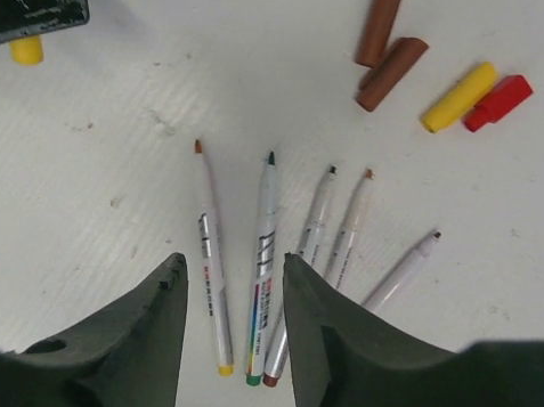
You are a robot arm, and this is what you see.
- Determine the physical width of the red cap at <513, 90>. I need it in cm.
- ~1.4 cm
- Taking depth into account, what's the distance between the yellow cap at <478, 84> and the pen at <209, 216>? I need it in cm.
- ~15.4 cm
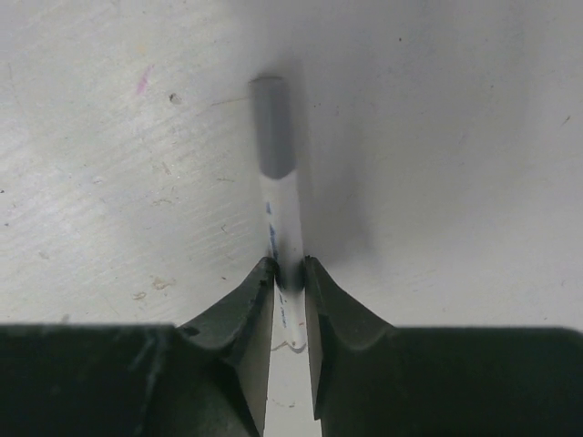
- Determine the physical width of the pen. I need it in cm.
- ~1.3 cm
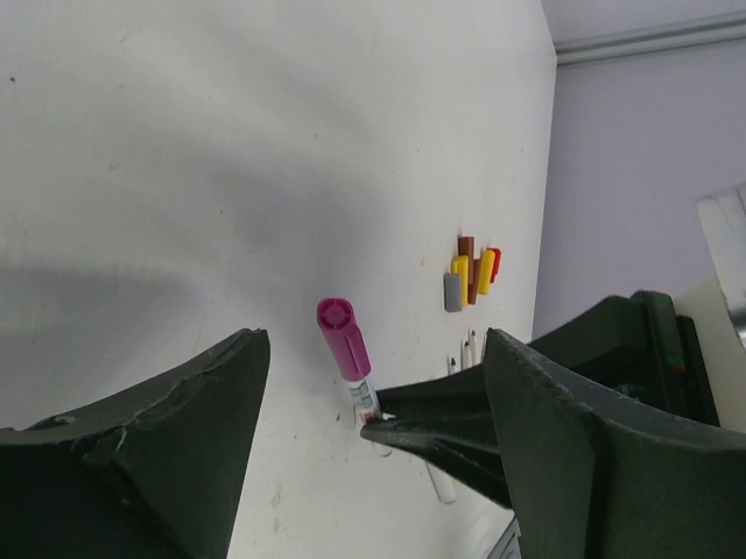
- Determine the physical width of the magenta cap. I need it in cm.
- ~1.1 cm
